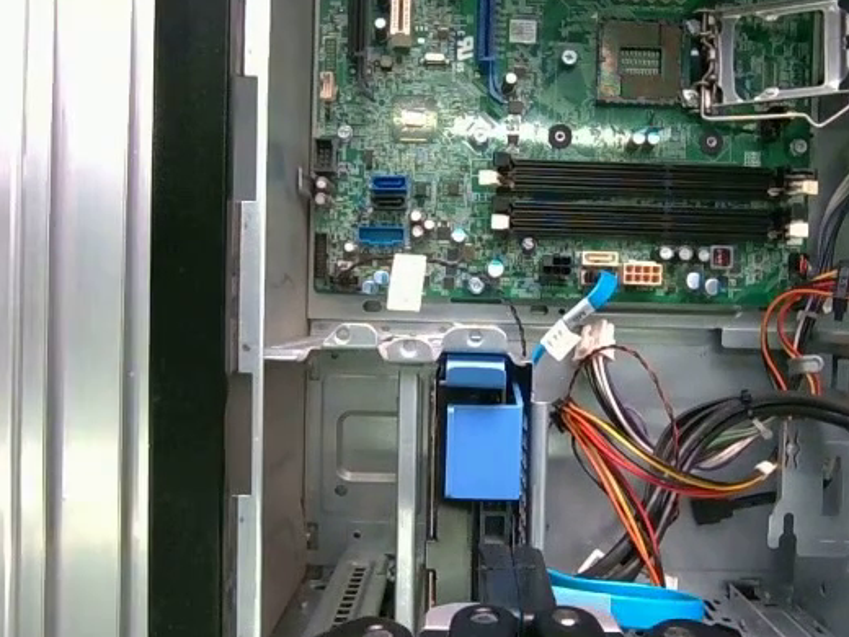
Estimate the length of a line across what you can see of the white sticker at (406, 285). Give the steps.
Real size ≈ 2.3 cm
Opposite edges: (403, 311), (410, 255)
Apparent size = √((410 − 403)² + (311 − 255)²) = 56 px
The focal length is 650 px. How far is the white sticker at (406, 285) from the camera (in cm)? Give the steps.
Depth = focal length × real size / apparent size = 650 × 2.3 / 56 = 26.7 cm
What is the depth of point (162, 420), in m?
0.162
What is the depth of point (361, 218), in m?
0.316
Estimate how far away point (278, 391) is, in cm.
27.8
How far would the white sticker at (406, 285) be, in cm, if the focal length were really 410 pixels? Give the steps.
Depth = focal length × real size / apparent size = 410 × 2.3 / 56 = 16.8 cm
